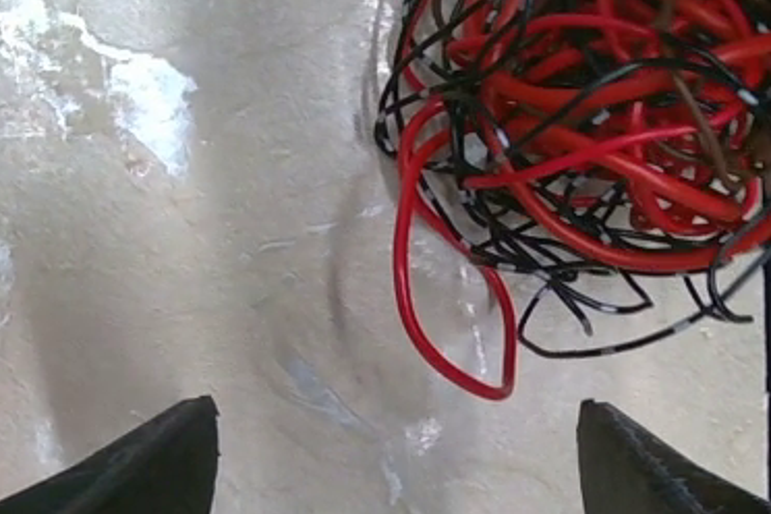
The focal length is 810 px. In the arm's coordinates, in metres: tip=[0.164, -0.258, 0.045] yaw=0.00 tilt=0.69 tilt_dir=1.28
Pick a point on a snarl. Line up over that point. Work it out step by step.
Snarl: at (614, 75)
Spot straight below the gripper: (363, 366)
Error right in the picture ≈ 0.032 m
Error up in the picture ≈ 0.061 m
Picture right, in the arm's axes = (cos(yaw), sin(yaw)) = (cos(0.00), sin(0.00)) = (1.000, 0.000)
Picture up, in the arm's axes = (-sin(yaw), cos(yaw)) = (0.000, 1.000)
Move = error right × picture right + error up × picture up = 0.032 × (1.000, 0.000) + 0.061 × (0.000, 1.000) = (0.032, 0.061) m
New position = tip + move = (0.164, -0.258) + (0.032, 0.061) = (0.196, -0.197) m
Distance to move = √(0.032² + 0.061²) = 0.069 m
Already lined up (within 0.02 m)? 0.069 ≥ 0.02, so no
